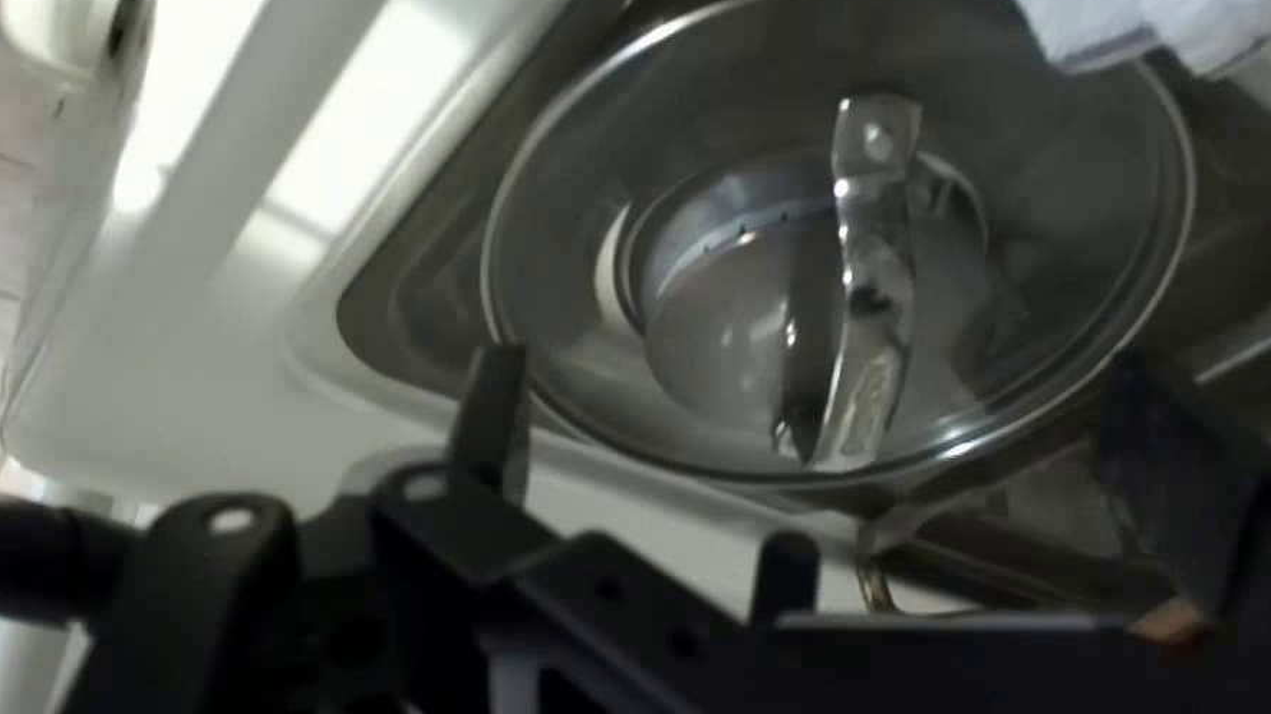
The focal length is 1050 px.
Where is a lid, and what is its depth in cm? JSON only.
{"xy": [684, 201], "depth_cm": 25.3}
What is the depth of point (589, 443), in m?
0.337
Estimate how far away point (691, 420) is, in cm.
32.8
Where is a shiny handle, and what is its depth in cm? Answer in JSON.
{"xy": [869, 385], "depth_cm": 25.3}
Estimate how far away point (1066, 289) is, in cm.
28.7
